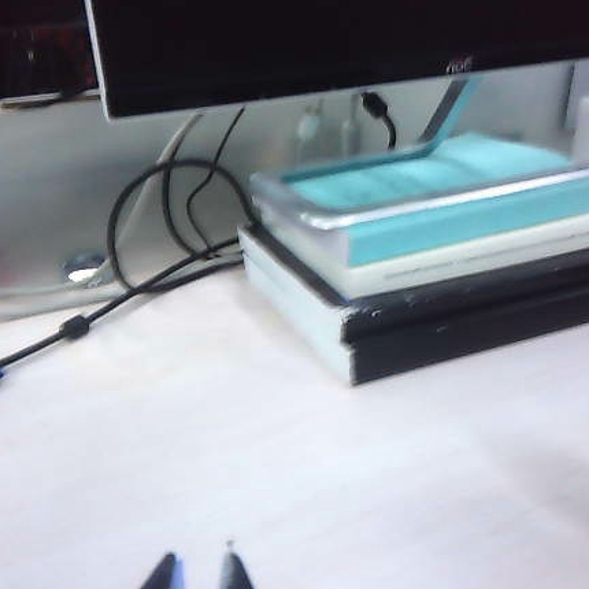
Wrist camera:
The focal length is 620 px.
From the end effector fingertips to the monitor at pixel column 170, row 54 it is 36.4 centimetres.
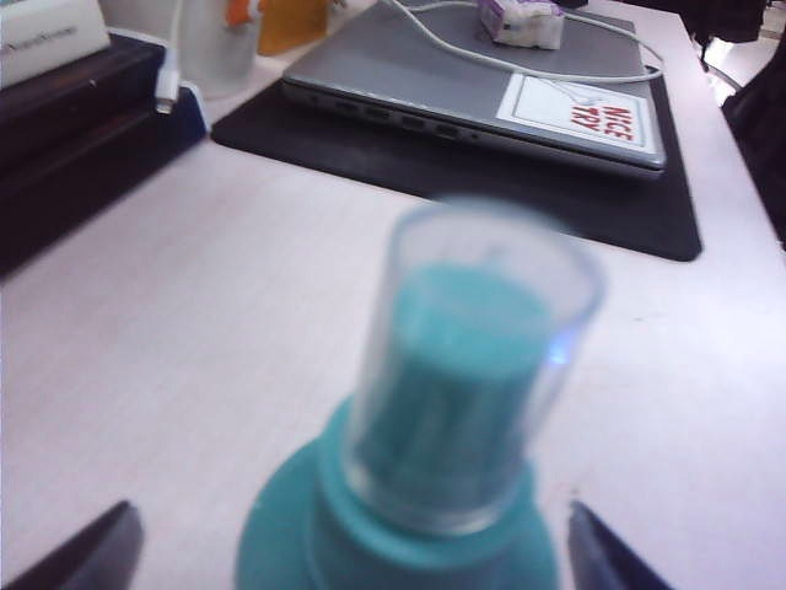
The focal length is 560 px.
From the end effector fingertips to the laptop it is 30.2 centimetres.
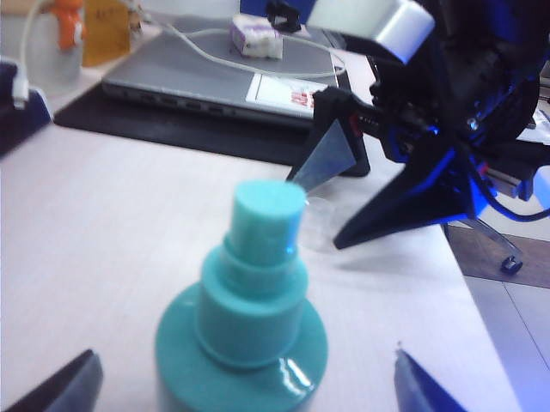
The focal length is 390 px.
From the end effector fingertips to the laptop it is 34.1 centimetres.
